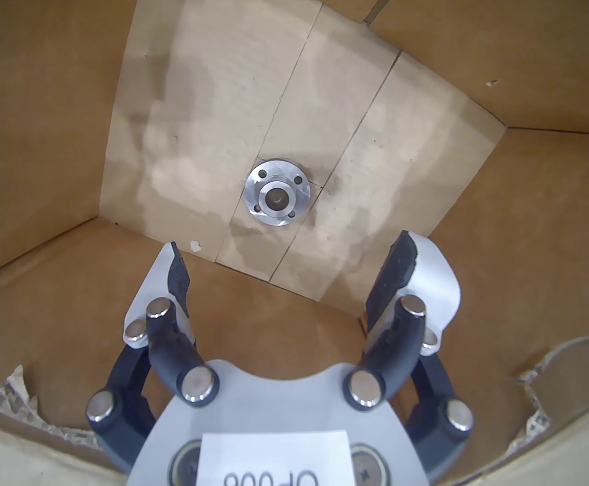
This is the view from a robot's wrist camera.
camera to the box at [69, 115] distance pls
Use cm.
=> The depth is 12.5 cm.
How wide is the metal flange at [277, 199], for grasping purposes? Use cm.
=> Close to 5.4 cm.
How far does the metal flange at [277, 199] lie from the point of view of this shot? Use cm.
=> Roughly 17.9 cm.
